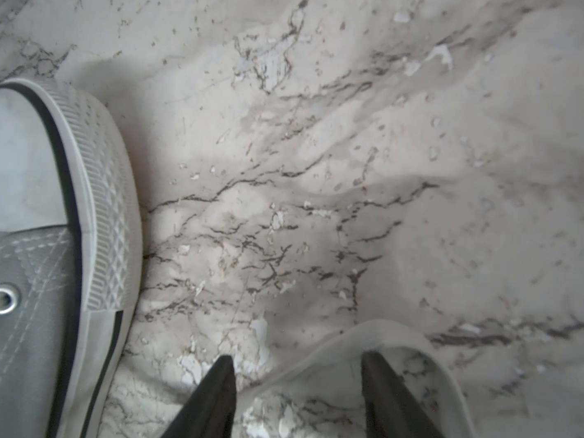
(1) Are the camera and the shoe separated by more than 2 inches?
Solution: yes
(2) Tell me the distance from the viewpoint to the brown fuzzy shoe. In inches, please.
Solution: I don't see the brown fuzzy shoe anywhere in the frame.
